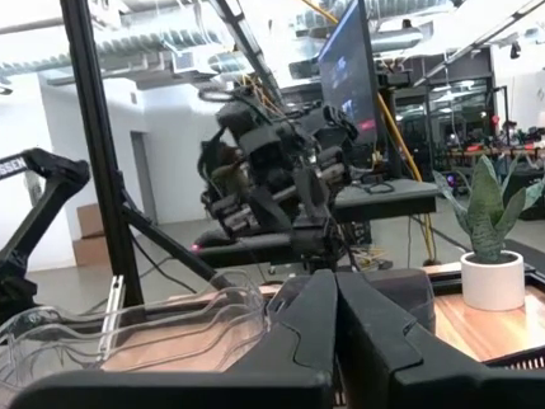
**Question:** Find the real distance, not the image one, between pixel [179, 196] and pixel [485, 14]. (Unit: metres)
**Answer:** 4.03 m.

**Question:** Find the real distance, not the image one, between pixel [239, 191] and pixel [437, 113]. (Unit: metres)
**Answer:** 4.52 m.

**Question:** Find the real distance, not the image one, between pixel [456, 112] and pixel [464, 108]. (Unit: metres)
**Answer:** 0.09 m.

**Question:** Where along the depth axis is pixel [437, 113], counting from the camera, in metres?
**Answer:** 4.51 m.

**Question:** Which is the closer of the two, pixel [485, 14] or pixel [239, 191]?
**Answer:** Pixel [239, 191].

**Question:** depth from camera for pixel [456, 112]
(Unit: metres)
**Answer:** 4.45 m.

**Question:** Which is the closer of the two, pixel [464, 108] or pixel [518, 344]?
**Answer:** Pixel [518, 344].

